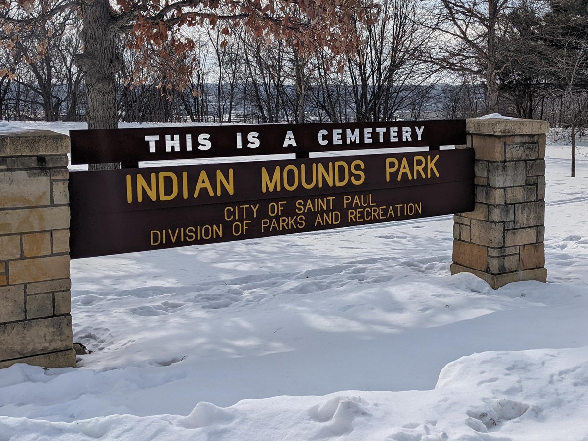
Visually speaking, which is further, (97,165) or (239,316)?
(97,165)

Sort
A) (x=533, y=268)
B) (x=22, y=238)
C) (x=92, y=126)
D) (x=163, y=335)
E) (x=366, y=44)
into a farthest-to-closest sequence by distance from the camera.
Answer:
(x=366, y=44)
(x=92, y=126)
(x=533, y=268)
(x=163, y=335)
(x=22, y=238)

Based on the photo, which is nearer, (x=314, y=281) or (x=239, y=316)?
(x=239, y=316)

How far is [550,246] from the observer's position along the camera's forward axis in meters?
8.69

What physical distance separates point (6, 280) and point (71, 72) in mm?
35137

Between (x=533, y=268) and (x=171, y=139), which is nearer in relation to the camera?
(x=171, y=139)

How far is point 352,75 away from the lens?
99.2ft

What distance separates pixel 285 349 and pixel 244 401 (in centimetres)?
139

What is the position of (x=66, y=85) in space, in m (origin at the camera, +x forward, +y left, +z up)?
(39.18, 13.54, 8.02)

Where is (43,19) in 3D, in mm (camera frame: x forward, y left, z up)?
(9645, 3668, 2952)

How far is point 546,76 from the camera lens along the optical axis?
974 inches

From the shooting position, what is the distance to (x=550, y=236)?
944cm

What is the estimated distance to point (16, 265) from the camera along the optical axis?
4.26 meters

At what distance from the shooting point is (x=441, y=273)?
270 inches

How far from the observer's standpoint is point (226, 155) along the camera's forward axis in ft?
16.5

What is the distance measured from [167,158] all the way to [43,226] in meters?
1.02

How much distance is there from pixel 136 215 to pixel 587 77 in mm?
24624

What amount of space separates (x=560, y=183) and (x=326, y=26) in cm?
891

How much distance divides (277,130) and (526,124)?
8.22 feet

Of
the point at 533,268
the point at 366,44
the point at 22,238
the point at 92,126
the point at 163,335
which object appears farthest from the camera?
the point at 366,44

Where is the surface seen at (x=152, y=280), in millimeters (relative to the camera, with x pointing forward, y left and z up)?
(7220, 1557, -656)

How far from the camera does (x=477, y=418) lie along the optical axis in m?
2.99

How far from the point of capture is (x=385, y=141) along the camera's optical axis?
19.0 ft
